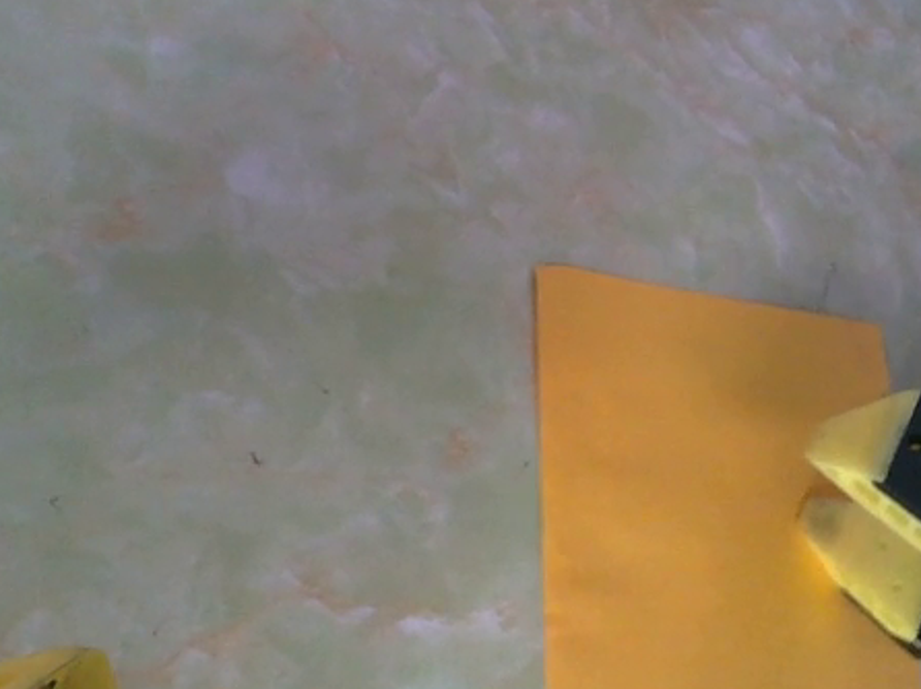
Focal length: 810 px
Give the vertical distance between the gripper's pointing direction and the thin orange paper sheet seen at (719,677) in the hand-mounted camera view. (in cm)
Down 17.2 cm
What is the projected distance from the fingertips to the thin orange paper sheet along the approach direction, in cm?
14.7 cm
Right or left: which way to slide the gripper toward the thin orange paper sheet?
Right
